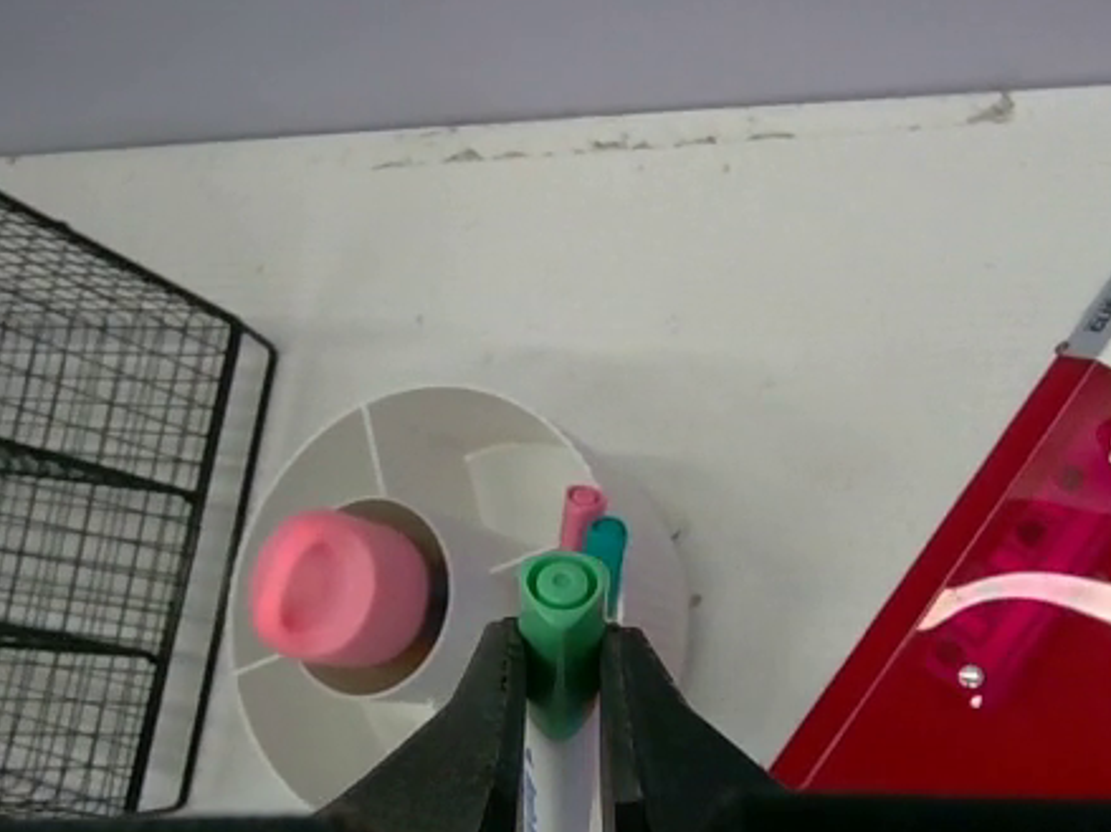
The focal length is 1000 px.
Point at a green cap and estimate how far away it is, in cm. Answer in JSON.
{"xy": [565, 585], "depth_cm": 13.0}
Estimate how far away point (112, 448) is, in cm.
51.8
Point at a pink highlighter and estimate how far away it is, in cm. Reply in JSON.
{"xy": [340, 590], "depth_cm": 25.9}
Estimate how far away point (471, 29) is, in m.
0.397
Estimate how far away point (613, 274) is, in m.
0.421
